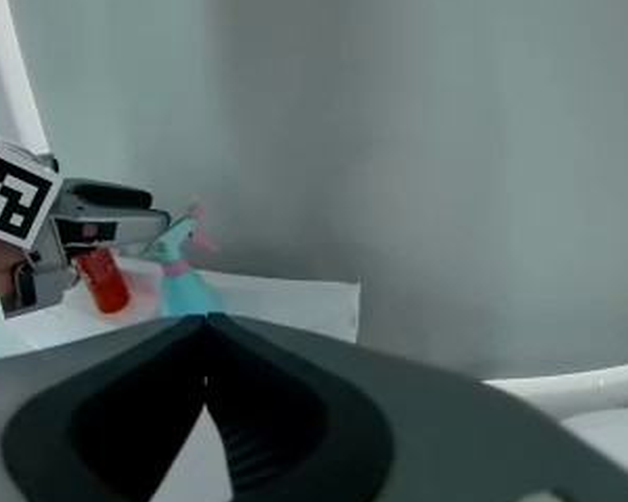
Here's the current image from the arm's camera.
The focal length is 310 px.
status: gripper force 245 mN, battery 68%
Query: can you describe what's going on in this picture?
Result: a dark gripper fills the bottom of the view, in front of a plain grey-green wall. on the left, another gripper-like device with a square marker on it is next to a teal and pink spray bottle and a red object. they're by a white surface that ends partway along the wall.
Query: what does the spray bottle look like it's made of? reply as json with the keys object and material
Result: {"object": "spray bottle", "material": "plastic"}
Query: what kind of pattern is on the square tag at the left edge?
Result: black and white blocky squares
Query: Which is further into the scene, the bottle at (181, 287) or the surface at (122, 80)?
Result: The surface at (122, 80)
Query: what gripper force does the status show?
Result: the gripper force is 245 mN.
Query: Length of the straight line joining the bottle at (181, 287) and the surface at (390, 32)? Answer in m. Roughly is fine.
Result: 0.43m
